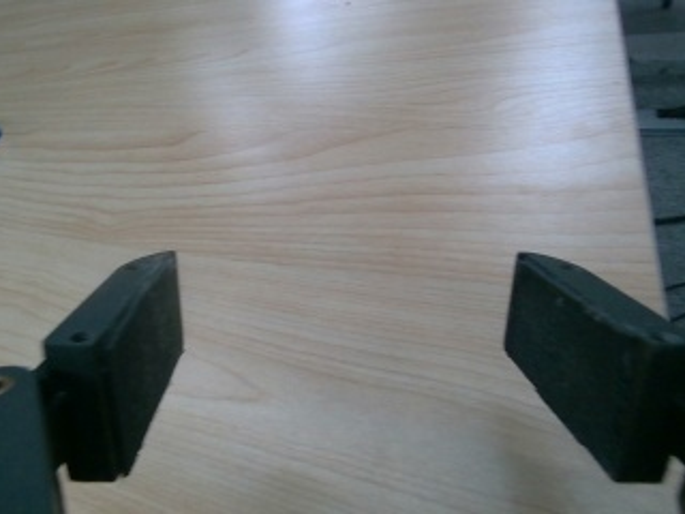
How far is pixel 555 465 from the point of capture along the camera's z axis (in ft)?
0.36

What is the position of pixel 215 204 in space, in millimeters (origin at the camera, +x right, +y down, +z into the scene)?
(-56, -23, 201)

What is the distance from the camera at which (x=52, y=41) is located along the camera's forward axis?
1.389 ft

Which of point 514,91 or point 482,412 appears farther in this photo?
point 514,91

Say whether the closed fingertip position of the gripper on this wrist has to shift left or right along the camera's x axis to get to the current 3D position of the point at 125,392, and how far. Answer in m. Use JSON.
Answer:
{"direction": "left", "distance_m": 0.033}

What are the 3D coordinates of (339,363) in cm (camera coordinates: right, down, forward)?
(-0.1, 3.1, 13.9)

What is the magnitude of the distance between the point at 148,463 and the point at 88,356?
8.2 centimetres

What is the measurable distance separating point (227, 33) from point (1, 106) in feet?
0.61

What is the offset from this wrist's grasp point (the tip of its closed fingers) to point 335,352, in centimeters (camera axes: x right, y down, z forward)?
(-0.3, 2.2, 2.9)

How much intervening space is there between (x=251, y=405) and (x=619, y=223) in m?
0.13

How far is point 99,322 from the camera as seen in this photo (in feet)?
0.22

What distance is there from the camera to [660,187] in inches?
43.14

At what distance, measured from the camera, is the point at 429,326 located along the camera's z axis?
142 mm

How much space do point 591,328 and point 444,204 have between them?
0.344 feet

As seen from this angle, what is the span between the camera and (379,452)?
0.392ft

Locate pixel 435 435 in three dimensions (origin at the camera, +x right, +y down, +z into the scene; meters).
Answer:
(0.023, 0.045, 0.120)

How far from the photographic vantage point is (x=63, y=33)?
0.44 m

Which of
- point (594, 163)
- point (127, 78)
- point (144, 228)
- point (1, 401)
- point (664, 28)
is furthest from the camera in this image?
point (664, 28)

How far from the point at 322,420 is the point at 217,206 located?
0.11 metres

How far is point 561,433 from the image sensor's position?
0.12 m

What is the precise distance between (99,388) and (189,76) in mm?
286

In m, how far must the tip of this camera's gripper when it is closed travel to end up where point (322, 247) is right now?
0.06

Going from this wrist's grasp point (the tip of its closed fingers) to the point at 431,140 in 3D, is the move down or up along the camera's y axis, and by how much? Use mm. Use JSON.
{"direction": "up", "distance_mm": 57}

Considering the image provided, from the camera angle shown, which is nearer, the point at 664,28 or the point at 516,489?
the point at 516,489

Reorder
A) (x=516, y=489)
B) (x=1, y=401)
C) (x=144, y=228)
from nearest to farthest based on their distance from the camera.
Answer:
(x=1, y=401), (x=516, y=489), (x=144, y=228)

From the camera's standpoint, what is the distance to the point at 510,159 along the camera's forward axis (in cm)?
18.6

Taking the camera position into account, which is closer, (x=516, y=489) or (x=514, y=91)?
(x=516, y=489)
